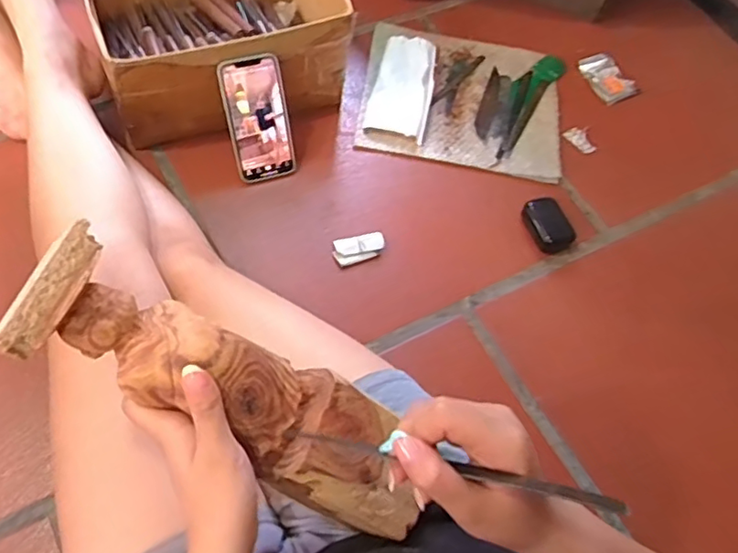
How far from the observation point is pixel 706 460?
742 millimetres

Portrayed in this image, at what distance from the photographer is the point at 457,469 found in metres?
0.325

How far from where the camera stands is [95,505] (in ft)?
1.432

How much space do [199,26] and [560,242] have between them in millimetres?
614

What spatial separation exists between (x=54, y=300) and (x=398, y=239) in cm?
52.3

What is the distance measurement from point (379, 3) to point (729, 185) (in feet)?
2.201

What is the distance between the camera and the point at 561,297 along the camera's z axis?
31.63 inches

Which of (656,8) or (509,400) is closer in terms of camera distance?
(509,400)

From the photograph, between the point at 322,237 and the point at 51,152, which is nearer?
the point at 51,152

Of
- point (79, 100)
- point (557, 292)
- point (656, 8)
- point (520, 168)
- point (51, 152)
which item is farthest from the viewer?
point (656, 8)

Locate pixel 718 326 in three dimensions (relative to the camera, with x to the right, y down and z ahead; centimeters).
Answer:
(47.4, 6.9, 83.2)

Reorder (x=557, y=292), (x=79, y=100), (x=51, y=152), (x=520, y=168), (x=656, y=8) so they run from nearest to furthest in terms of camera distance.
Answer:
(x=51, y=152)
(x=79, y=100)
(x=557, y=292)
(x=520, y=168)
(x=656, y=8)

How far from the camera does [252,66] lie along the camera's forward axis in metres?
0.752

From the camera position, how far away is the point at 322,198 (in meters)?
0.823

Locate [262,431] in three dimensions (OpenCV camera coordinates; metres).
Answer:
(-0.071, 0.101, 0.376)

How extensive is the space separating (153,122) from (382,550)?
62.1cm

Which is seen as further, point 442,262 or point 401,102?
point 401,102

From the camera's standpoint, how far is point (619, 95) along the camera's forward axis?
1.018m

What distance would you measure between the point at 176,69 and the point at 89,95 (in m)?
0.144

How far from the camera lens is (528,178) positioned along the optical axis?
894 mm

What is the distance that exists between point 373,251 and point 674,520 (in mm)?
477

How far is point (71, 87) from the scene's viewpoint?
2.324ft

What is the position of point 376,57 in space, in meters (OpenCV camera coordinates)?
(0.009, -0.358, 0.973)
